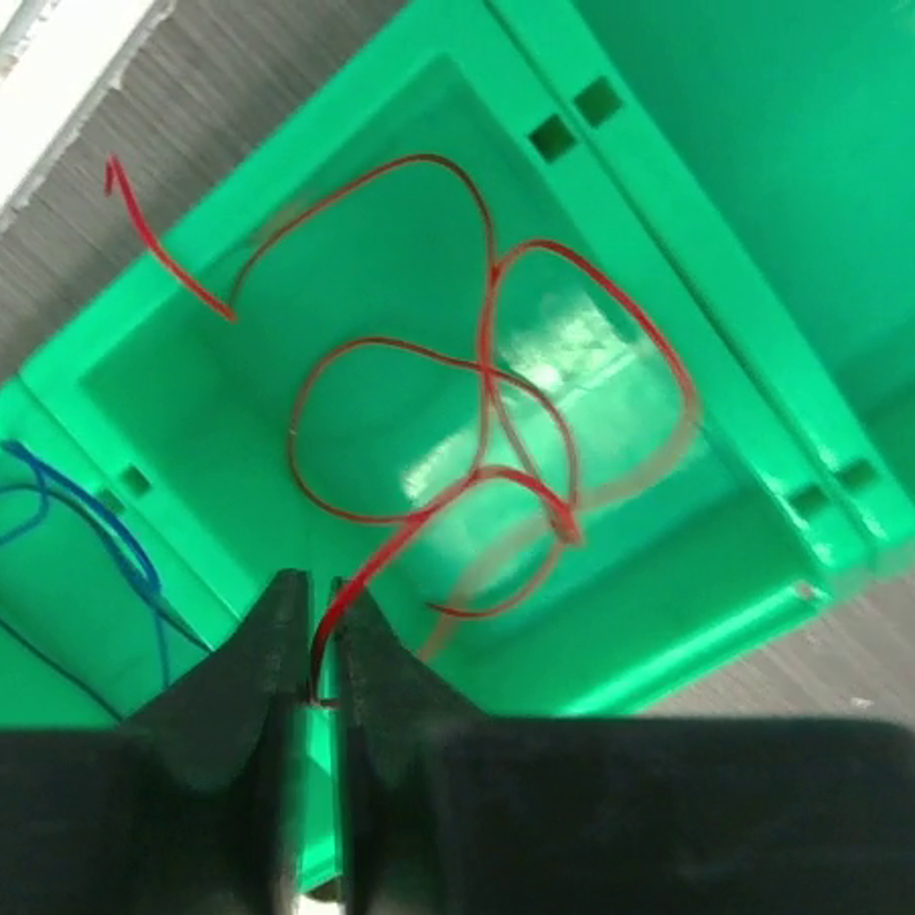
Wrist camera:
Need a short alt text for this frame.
Gripper holding red wire over green bins
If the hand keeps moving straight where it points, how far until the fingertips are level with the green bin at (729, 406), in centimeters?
4.1 centimeters along the approach axis.
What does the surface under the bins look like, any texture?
It's greyish-brown with fine streaks, like wood grain.
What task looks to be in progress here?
Picking or placing wires in bins
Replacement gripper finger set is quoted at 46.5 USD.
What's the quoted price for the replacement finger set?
46.5 USD
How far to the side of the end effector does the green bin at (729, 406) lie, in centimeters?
That's 8.1 centimeters to the right.
